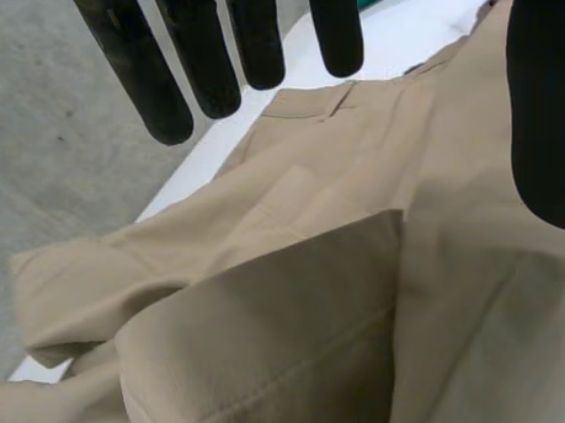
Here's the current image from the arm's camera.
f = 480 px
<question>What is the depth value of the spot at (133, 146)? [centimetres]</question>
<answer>About 75.7 centimetres</answer>
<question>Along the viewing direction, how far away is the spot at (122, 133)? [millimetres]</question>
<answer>About 749 millimetres</answer>
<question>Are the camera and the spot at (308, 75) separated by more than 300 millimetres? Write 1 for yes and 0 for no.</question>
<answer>1</answer>
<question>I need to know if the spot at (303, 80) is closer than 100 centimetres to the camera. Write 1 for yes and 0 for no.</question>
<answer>1</answer>
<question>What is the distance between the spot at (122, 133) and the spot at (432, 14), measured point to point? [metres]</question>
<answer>About 0.485 metres</answer>
